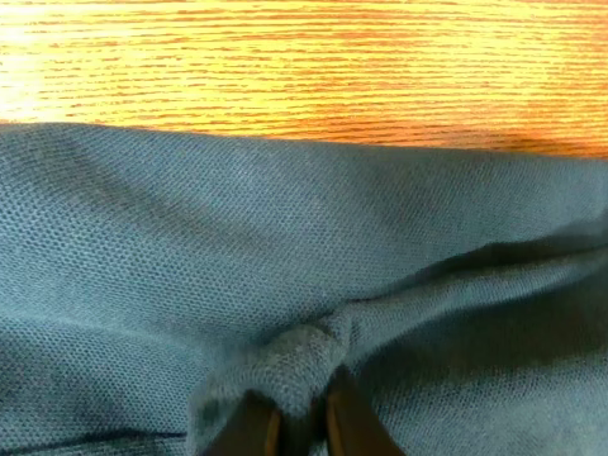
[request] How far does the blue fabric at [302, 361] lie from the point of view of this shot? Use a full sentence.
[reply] The blue fabric at [302, 361] is at a depth of 85 mm.
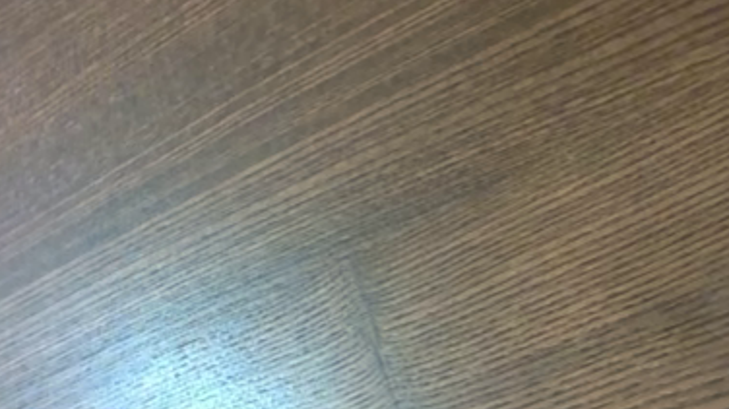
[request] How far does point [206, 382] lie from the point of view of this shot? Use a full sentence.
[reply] Point [206, 382] is at a depth of 223 mm.
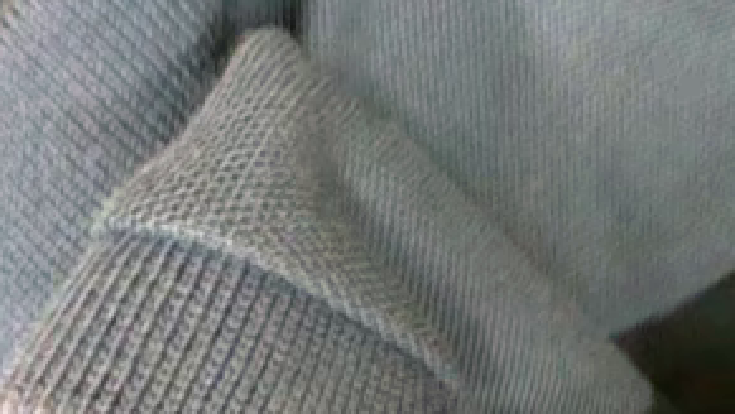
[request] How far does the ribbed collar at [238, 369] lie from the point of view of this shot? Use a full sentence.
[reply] The ribbed collar at [238, 369] is at a depth of 89 mm.
